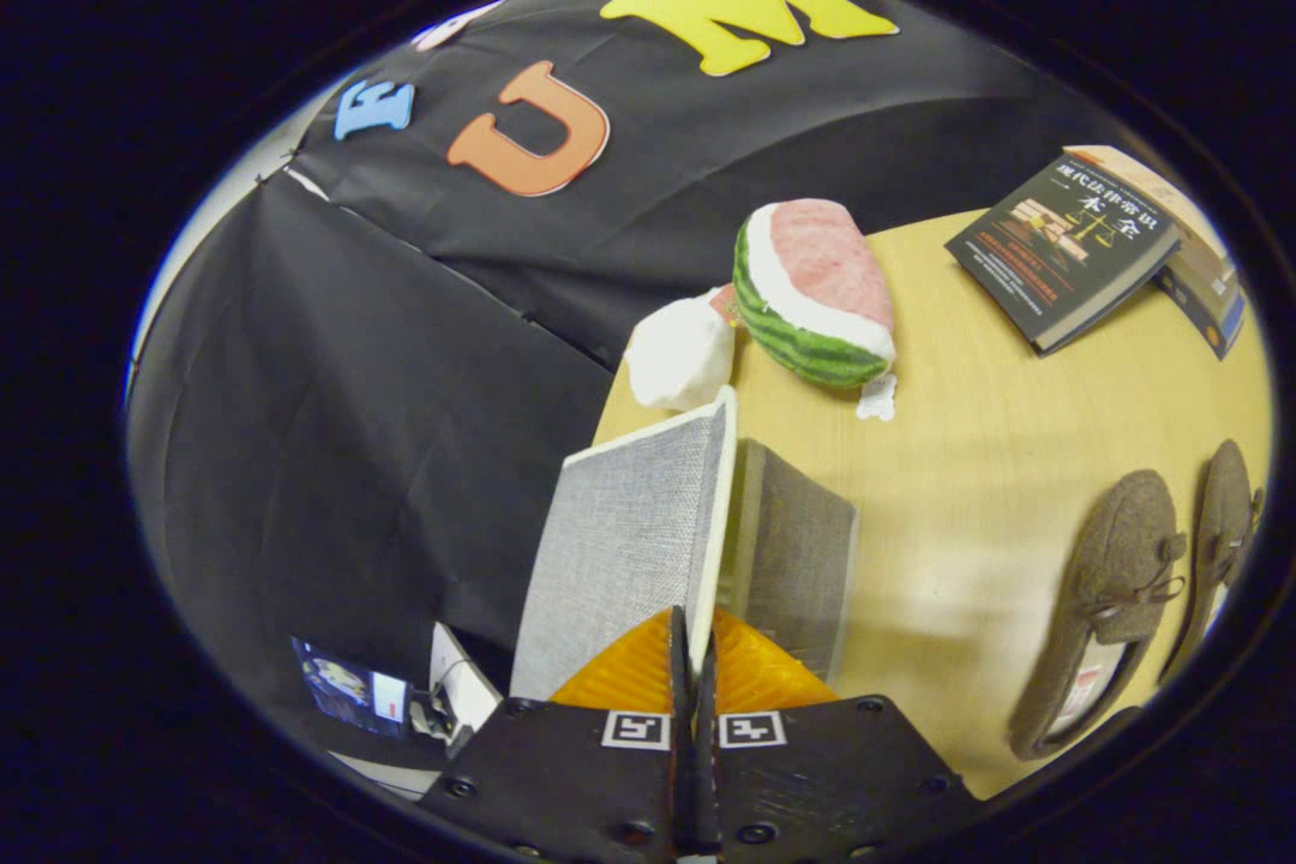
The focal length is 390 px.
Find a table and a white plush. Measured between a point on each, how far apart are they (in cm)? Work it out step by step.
Table: at (979, 455), depth ≈ 25.2 cm
White plush: at (681, 354), depth ≈ 42.8 cm
Difference in the image plane ≈ 27.7 cm
Depth difference = 42.8 - 25.2 = 17.6 cm
Distance = sqrt(difference in the image plane^2 + depth difference^2) = sqrt(27.7^2 + 17.6^2) = 32.8 cm
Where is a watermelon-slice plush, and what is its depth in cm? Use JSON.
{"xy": [820, 294], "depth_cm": 29.5}
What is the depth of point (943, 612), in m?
0.214
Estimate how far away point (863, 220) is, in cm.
50.0
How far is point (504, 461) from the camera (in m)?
0.868
